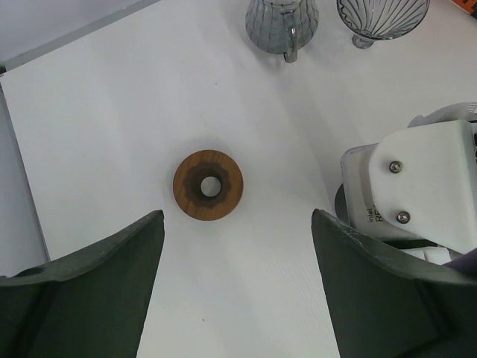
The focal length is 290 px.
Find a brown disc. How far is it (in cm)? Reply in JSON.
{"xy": [203, 164], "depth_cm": 41.2}
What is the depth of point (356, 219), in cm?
12.4
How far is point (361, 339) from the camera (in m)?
0.089
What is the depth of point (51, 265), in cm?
8.1
